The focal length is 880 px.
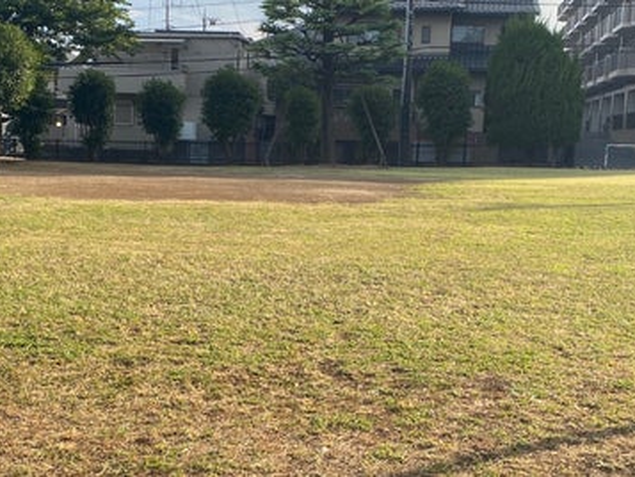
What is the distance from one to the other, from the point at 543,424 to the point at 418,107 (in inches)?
1641

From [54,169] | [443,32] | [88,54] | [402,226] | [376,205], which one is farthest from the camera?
[443,32]

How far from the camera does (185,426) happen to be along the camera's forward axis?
3.72 meters

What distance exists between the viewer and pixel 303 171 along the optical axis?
107ft

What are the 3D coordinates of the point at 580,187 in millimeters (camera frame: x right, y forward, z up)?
(6354, 22010, 1230)

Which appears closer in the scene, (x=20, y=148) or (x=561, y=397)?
(x=561, y=397)

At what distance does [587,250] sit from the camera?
939 cm

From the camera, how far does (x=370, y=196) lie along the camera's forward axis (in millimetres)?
17621

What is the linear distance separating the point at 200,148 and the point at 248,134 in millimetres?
2444

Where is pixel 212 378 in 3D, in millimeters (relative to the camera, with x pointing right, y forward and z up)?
(-525, 4374, -697)

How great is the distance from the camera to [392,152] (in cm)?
4593

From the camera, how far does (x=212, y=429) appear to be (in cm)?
370

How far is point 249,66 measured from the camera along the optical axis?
149 feet

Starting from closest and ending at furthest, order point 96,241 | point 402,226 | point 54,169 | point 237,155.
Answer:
point 96,241 → point 402,226 → point 54,169 → point 237,155

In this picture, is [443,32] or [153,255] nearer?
[153,255]

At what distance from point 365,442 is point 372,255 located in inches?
194

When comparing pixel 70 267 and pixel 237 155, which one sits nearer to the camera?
pixel 70 267

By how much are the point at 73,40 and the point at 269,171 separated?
1040 cm

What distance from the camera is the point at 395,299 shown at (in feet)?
20.9

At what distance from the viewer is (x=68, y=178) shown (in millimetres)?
22224

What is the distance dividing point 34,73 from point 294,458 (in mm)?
26783

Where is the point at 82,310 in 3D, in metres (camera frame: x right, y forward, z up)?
(-1.53, 5.63, -0.47)

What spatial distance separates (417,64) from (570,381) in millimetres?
46961
